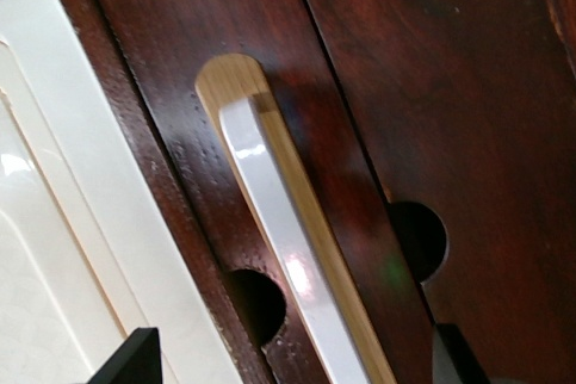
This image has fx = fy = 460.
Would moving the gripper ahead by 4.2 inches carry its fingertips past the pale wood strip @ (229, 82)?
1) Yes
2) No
1
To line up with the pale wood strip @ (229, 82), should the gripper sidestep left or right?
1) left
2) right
1
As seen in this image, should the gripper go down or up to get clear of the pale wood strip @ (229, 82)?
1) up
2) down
2
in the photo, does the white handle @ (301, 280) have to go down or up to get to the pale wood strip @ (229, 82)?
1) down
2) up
2
